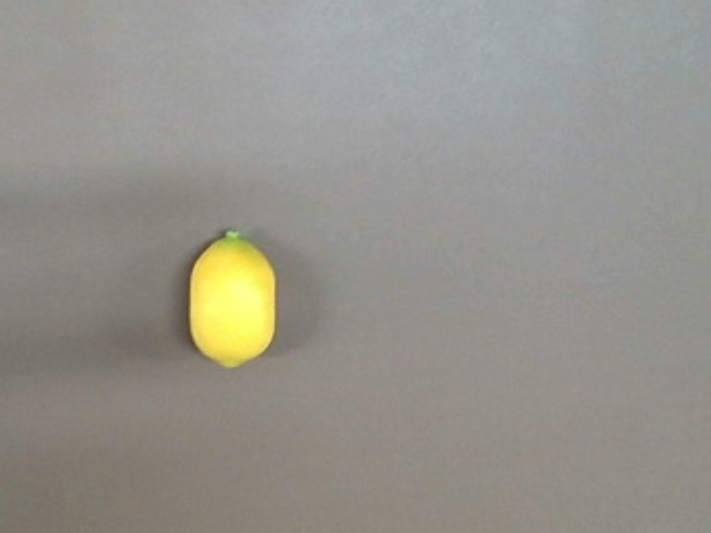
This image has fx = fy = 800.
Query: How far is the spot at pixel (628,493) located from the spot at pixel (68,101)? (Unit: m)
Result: That's roughly 0.513 m.
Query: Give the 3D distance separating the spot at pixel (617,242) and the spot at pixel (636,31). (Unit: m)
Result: Around 0.145 m.
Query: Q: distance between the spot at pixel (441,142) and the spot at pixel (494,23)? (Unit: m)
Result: Looks like 0.086 m.
